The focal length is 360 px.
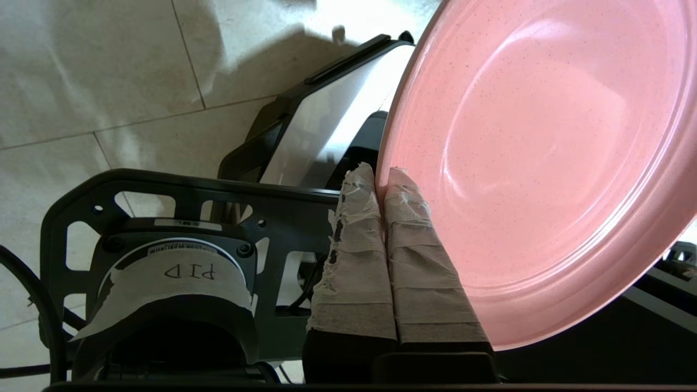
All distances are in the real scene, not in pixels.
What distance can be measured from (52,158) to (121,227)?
1.705 feet

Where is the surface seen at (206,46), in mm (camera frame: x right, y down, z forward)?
(-236, -248, 569)

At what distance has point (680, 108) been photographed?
172 mm

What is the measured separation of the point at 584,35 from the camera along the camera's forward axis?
0.14 meters

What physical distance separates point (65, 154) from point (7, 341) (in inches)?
17.08

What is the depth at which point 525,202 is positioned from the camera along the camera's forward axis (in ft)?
0.59

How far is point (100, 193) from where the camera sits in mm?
197

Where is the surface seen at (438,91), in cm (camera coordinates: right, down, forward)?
(3.3, -4.2, 13.6)

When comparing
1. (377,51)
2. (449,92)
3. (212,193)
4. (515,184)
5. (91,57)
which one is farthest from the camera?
(91,57)

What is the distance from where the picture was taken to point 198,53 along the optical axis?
1.869 feet

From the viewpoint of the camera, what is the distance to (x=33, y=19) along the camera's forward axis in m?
0.48

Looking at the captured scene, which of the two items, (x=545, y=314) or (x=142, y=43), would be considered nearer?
(x=545, y=314)

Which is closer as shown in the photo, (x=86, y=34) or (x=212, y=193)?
(x=212, y=193)

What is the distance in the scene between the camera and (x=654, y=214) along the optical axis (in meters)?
0.18

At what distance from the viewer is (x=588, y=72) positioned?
155mm

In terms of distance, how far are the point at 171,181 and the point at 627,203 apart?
0.26 m

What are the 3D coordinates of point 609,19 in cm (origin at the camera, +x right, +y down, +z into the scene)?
(10.4, -7.3, 14.3)

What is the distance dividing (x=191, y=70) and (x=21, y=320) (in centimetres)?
60.4

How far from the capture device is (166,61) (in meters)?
0.56

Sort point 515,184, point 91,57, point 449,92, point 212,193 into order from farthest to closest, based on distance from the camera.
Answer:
point 91,57
point 212,193
point 515,184
point 449,92

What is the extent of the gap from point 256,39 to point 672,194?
1.922 ft

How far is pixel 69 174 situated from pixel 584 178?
72.2cm

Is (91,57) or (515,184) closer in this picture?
(515,184)
